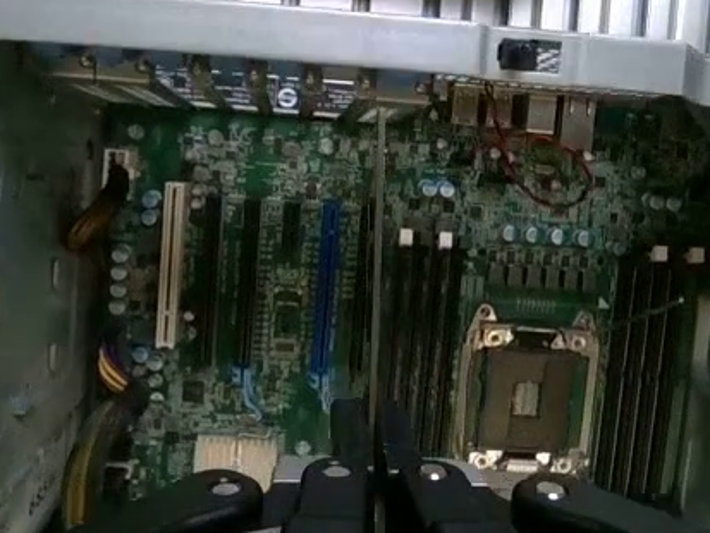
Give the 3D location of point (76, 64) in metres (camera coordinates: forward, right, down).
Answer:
(0.234, -0.100, -0.073)

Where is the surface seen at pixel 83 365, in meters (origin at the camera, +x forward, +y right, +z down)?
(0.351, -0.143, 0.052)

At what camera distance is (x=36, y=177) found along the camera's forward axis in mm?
264

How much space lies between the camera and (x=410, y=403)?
0.377 meters

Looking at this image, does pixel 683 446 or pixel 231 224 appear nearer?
pixel 231 224

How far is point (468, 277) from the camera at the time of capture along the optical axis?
37.2cm

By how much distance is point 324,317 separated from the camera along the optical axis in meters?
0.361

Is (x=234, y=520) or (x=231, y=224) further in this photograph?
(x=231, y=224)

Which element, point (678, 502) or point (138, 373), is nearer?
point (138, 373)

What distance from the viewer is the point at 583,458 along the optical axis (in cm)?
39.5

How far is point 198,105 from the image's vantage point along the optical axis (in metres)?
0.332

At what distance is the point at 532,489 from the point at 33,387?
0.241 meters

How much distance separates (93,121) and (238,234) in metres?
0.094

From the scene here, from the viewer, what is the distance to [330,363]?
0.371m

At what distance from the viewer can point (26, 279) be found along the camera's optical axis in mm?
265

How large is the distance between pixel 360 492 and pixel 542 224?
292 millimetres

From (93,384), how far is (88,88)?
172 mm

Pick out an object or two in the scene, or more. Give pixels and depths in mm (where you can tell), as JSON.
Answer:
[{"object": "motherboard", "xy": [282, 305], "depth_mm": 366}, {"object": "square silver processor socket", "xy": [521, 392], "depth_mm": 384}, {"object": "ram", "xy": [379, 324]}]
